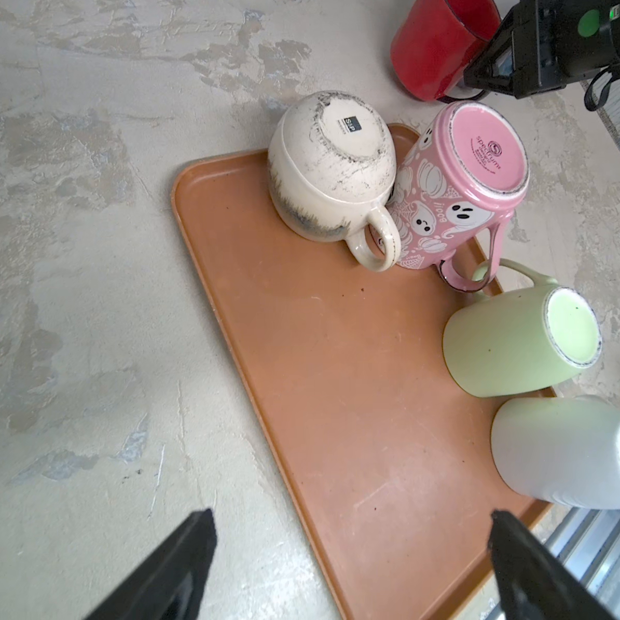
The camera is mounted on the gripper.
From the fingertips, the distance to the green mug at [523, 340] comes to 207mm.
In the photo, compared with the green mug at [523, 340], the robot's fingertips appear lower.
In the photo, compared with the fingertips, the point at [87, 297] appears higher.
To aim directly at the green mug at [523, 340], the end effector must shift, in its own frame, down.
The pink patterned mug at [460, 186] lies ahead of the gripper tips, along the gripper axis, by 182mm.
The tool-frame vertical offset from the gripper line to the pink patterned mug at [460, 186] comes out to 45mm up.
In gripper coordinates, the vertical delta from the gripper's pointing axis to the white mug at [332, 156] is 62mm up.
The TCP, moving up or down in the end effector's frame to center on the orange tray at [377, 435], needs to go 134mm down.
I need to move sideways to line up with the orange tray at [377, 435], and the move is 23mm to the right.
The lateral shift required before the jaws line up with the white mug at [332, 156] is 10mm to the left.
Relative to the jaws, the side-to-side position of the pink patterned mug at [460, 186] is 77mm to the right.
